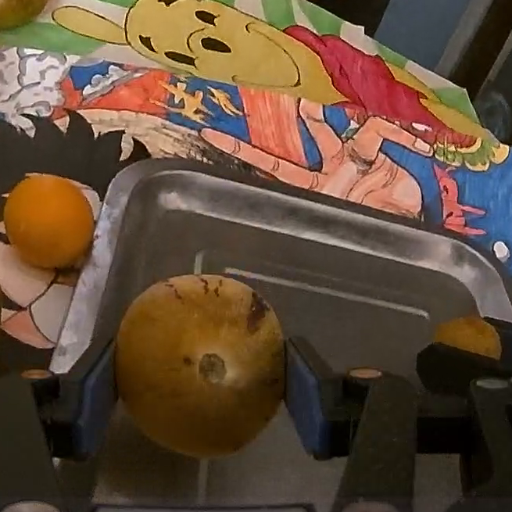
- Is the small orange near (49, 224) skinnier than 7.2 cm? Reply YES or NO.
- YES.
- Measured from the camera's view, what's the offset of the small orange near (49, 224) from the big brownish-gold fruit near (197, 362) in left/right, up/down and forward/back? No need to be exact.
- Left: 5 cm, up: 3 cm, forward: 8 cm.
